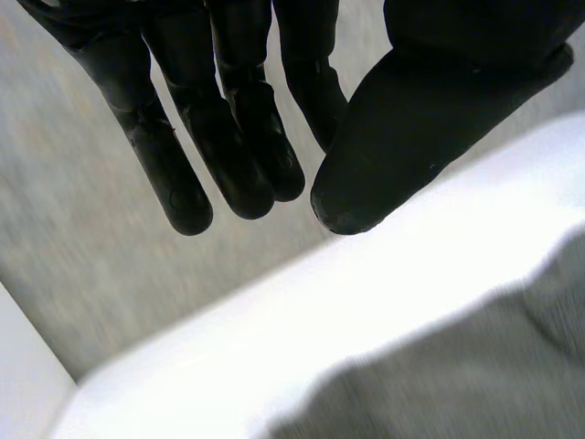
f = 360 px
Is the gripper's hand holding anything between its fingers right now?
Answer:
No, it's empty
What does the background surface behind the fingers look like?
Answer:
Blurry, mottled grey, like a floor
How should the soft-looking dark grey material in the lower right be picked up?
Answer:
Pinch it gently, without tugging
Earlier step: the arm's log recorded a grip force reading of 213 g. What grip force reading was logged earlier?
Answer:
213 g
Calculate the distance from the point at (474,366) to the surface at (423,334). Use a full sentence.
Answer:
The distance from the point at (474,366) to the surface at (423,334) is 71 mm.
